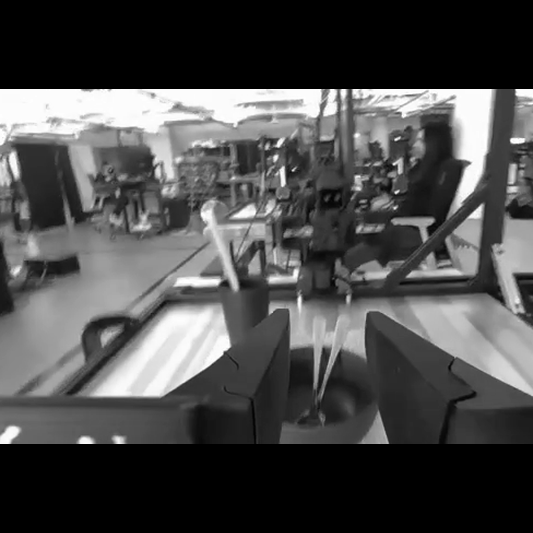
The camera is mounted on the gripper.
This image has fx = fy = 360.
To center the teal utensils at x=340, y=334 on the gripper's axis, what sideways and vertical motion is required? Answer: Right by 37 millimetres, down by 178 millimetres
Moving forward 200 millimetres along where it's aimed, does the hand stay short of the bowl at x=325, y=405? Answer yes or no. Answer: Yes
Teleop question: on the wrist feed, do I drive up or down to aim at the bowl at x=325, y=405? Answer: Down
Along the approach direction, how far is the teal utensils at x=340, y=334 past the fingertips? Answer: 301 millimetres
